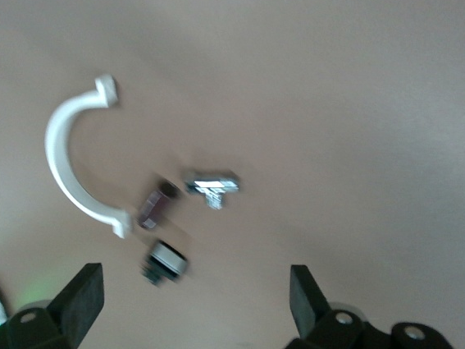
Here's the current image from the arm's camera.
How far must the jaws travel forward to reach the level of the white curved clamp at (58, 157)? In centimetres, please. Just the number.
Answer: 24.1
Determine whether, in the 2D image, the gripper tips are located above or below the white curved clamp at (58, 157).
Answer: below
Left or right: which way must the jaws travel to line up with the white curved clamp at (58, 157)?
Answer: left
